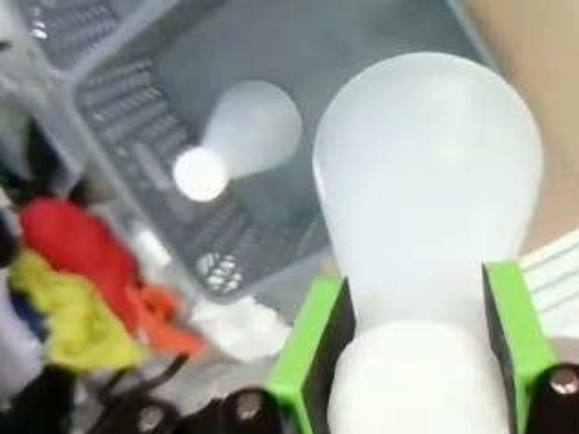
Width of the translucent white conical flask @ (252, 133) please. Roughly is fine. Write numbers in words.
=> Seven centimetres
